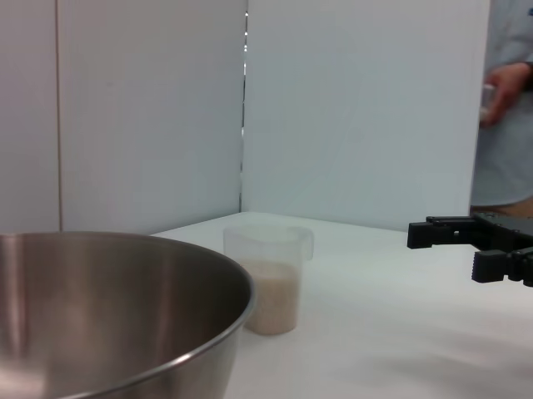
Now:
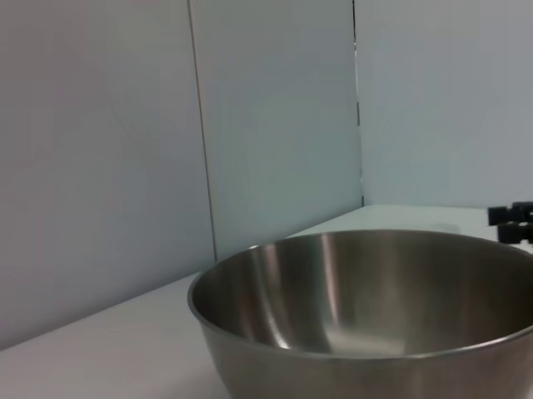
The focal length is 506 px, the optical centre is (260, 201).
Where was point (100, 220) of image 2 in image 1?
out of view
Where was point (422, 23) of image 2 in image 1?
[311, 34]
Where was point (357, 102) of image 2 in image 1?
[243, 105]
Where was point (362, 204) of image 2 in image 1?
[239, 211]
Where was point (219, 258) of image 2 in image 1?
hidden
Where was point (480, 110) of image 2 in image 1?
[357, 127]
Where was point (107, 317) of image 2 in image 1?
out of view
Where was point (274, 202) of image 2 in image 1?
[140, 196]
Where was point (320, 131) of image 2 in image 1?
[200, 128]
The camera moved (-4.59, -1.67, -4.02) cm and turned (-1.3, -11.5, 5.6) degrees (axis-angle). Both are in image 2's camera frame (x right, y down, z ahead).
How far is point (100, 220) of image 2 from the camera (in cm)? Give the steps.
In image 1: out of view, so can't triangulate
Depth by eye: about 56.0 cm
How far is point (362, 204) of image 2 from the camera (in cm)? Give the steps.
In image 1: (239, 211)
Lens distortion: small
Corrected for the turn = (239, 211) rotated by (1.3, 11.5, -5.6) degrees = (342, 197)
Parallax in x = 342 - 362 = -20 px
Pixels from centre = 342 - 260 = 82 px
Depth = (focal length * move right - pixels from centre * move ahead) / parallax = (506 * (-4.59) - 82 * (-4.02)) / (-20) = (-2322.54 - (-329.64)) / (-20) = -1992.9 / (-20) = 99.6 cm
